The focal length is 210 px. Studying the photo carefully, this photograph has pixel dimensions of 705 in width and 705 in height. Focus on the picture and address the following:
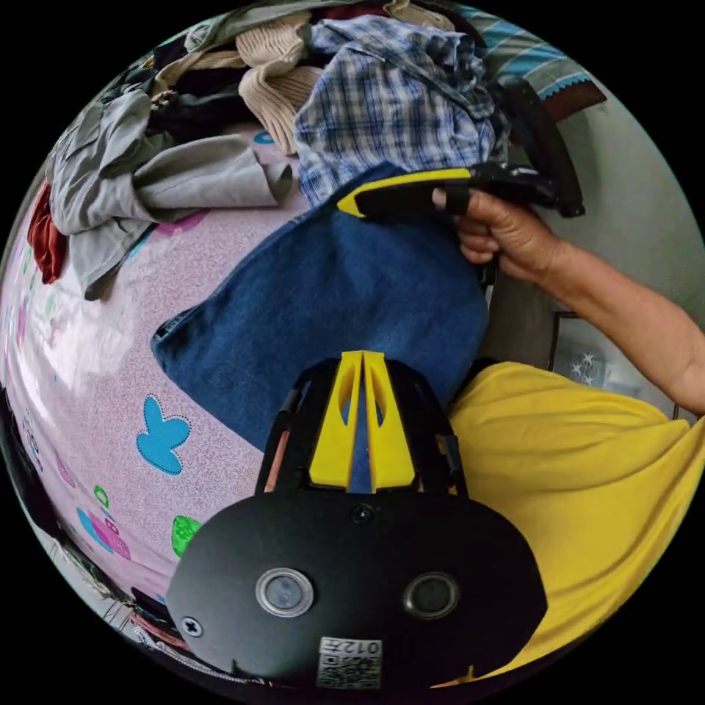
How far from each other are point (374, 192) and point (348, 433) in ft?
0.573

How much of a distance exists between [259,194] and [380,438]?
24.3cm

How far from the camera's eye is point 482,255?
0.159 meters

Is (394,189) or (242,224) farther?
(242,224)

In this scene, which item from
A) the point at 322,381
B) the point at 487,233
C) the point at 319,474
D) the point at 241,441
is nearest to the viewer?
the point at 319,474

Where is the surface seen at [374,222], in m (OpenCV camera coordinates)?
(0.020, -0.129, 0.172)

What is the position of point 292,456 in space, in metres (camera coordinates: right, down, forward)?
(-0.022, 0.035, 0.067)

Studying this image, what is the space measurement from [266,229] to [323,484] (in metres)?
0.238

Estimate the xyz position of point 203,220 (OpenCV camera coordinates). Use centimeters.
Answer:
(-17.0, -15.5, 16.5)

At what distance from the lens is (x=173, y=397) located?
16.8 centimetres

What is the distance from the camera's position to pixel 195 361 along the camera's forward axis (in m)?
0.151

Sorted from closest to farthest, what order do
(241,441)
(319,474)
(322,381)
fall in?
(319,474)
(322,381)
(241,441)

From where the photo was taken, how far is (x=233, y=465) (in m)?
0.186

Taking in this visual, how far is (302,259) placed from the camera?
16.1 cm

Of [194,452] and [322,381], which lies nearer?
[322,381]

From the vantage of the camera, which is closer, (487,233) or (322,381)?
(322,381)

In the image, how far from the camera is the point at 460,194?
0.352 feet

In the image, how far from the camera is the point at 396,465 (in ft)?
0.215

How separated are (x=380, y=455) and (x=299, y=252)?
0.539 ft

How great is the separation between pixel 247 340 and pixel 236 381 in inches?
1.45

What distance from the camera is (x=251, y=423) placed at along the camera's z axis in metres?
0.166

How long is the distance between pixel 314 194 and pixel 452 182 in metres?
0.161

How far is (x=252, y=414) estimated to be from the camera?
0.165 m
